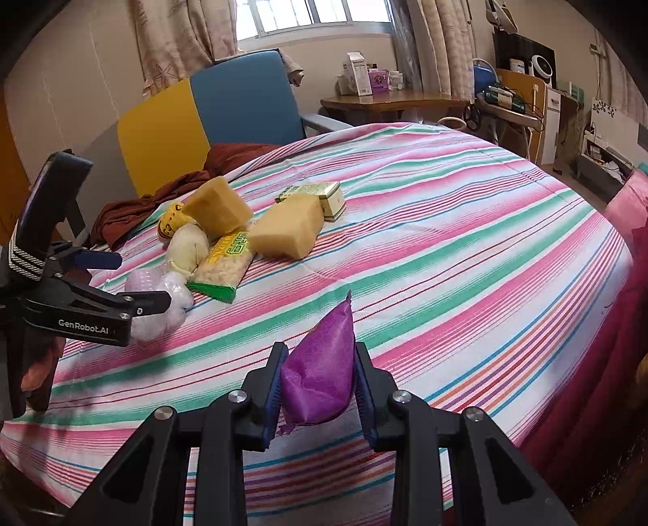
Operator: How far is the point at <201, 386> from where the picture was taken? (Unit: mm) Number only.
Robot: 153
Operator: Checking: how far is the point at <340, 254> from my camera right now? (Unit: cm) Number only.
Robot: 21.7
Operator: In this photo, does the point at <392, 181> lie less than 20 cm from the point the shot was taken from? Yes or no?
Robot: no
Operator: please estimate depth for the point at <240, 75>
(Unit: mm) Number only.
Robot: 690
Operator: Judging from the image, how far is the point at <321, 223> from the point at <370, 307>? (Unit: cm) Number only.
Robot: 11.0
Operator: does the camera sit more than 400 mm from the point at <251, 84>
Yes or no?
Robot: yes
